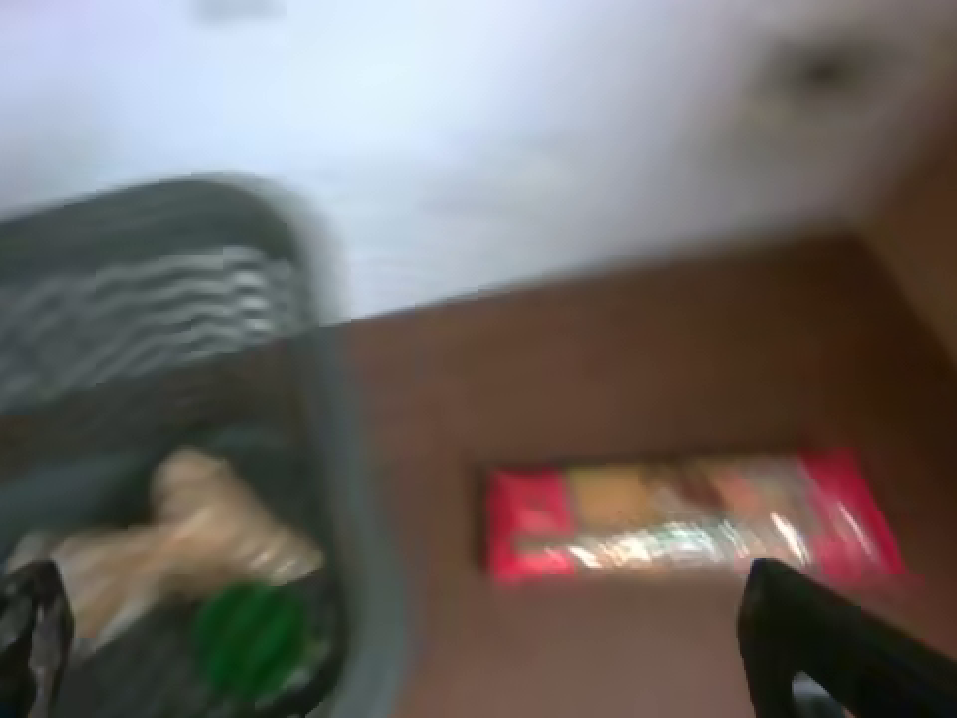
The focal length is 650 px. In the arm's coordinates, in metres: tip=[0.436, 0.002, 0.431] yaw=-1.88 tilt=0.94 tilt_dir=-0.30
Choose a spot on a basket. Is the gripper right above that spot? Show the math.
Basket: pixel (8, 361)
Going straight down, the gripper lands at: (419, 697)
Offset right in the image ≈ -0.268 m
Offset up in the image ≈ 0.184 m
Image right, in the arm's axes = (cos(yaw), sin(yaw)) = (cos(-1.88), sin(-1.88)) = (-0.304, -0.953)
Image up, in the arm's axes = (-sin(yaw), cos(yaw)) = (0.953, -0.304)
Move = offset right × image right + offset up × image up = -0.268 × (-0.304, -0.953) + 0.184 × (0.953, -0.304) = (0.257, 0.199) m
Target = tip + move = (0.436, 0.002) + (0.257, 0.199) = (0.693, 0.201) m
Distance to move = √(0.257² + 0.199²) = 0.325 m
Lined up (within 0.02 m)? 0.325 ≥ 0.02, so no
